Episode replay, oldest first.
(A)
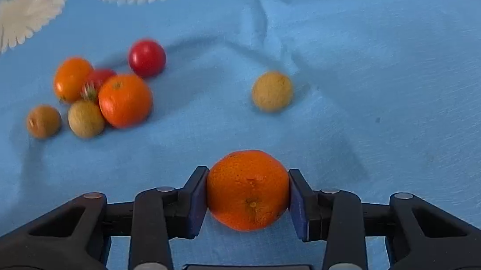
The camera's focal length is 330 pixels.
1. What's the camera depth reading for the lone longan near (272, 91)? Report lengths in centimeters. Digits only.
20.3
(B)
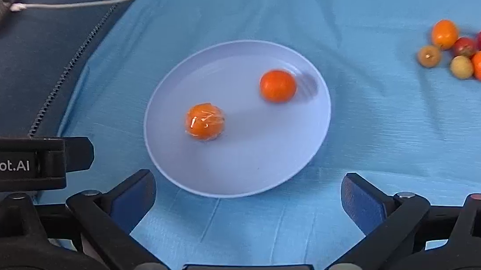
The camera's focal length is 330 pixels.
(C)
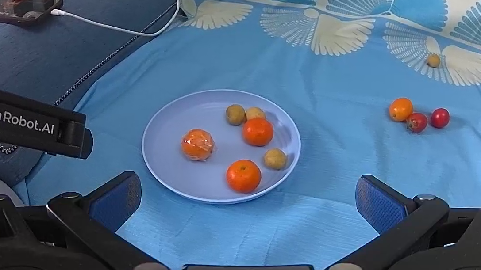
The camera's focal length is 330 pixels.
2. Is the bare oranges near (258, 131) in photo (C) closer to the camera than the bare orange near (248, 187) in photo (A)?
No.
